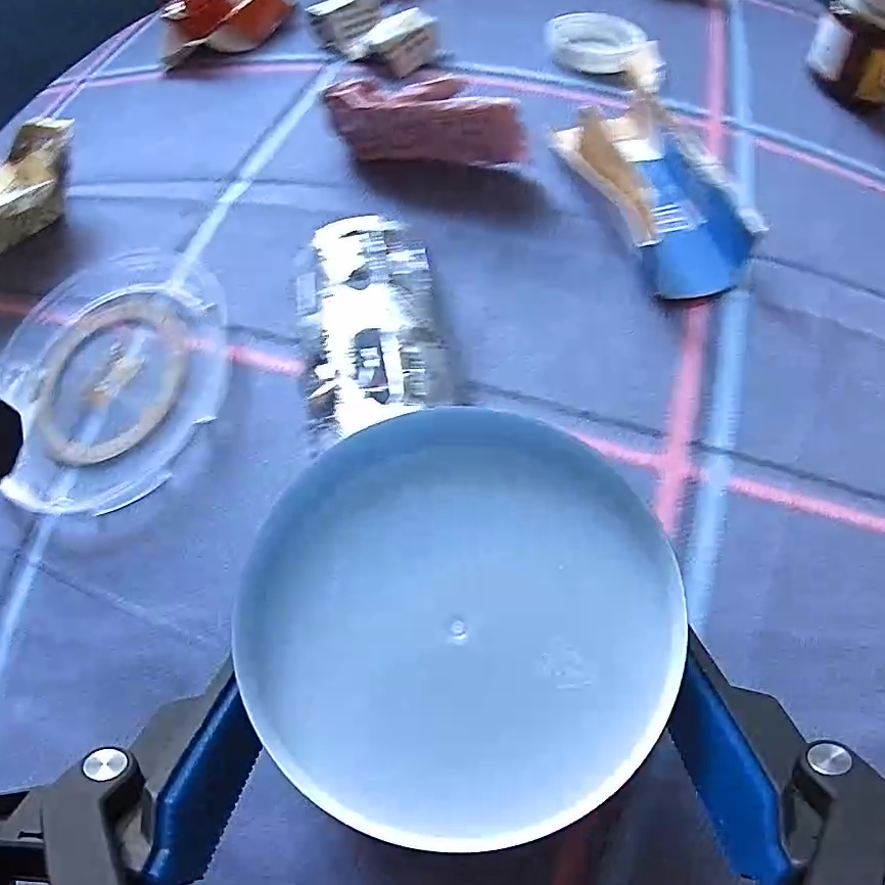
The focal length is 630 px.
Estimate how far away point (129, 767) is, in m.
0.067
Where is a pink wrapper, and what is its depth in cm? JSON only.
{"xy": [427, 122], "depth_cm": 17.8}
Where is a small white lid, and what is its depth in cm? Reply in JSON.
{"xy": [596, 42], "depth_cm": 22.9}
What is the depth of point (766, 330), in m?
0.168
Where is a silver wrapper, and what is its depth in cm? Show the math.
Position in the image: (371, 326)
Edges: (300, 339), (436, 303)
Span in the image = √((436 - 300)² + (339 - 303)²) = 141 px
Physical span ≈ 3.6 cm
Depth = focal length · physical span / span in the image = 630 · 3.6 / 141 = 16.1 cm
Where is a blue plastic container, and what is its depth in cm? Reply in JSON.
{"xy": [458, 627], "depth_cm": 9.1}
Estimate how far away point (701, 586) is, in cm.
14.2
